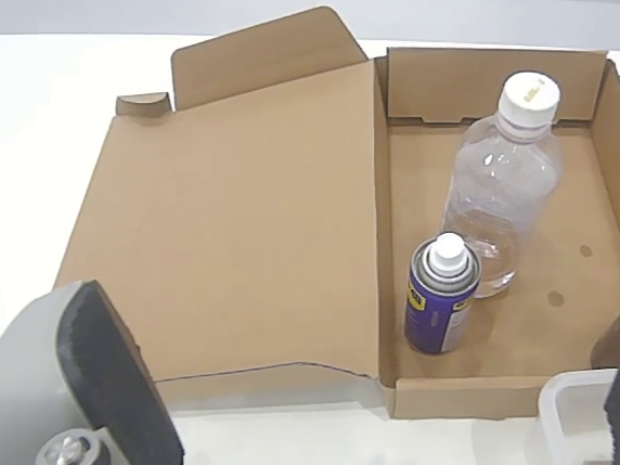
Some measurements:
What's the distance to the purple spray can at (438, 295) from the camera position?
Its depth is about 31.9cm.
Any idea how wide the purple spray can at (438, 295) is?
Best guess: 4.1cm.
